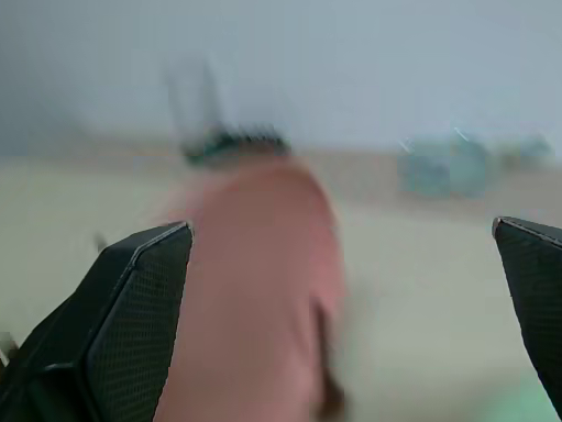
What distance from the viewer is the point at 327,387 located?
31.4cm

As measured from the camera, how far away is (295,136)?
0.775 meters

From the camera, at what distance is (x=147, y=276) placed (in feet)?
0.252

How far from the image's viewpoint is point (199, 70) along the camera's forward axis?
80.0 centimetres

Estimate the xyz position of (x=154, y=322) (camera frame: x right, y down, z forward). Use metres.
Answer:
(-0.023, 0.020, 0.079)

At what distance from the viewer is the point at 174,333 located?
0.090 meters

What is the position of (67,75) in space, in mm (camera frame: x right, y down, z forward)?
(-443, -283, 917)

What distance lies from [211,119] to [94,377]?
78.0 centimetres

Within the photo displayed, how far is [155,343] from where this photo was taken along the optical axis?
7.9 centimetres

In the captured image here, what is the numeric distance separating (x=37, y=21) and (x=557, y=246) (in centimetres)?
105.2

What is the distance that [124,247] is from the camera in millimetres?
77

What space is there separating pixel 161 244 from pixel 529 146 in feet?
2.028

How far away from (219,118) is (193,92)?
0.070 meters

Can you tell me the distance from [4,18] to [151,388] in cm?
109.3

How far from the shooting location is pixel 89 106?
92.8cm

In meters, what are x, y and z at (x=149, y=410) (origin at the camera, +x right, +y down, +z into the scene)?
(-0.023, 0.034, 0.075)

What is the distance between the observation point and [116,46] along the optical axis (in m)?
0.846
